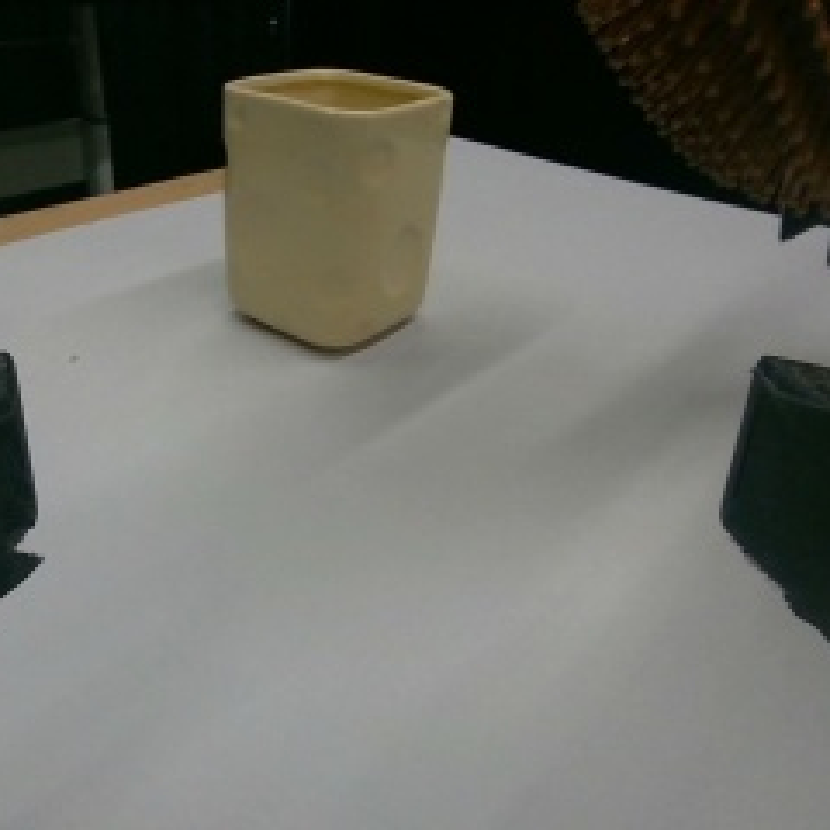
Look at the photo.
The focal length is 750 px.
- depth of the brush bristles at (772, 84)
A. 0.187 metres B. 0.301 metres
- A. 0.187 metres
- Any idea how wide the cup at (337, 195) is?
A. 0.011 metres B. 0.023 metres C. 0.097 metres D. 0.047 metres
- C. 0.097 metres
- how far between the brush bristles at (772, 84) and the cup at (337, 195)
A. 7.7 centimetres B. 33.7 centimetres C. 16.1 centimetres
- C. 16.1 centimetres
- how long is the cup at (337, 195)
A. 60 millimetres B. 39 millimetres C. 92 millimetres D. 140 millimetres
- D. 140 millimetres
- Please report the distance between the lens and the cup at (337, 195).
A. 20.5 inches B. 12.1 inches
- B. 12.1 inches
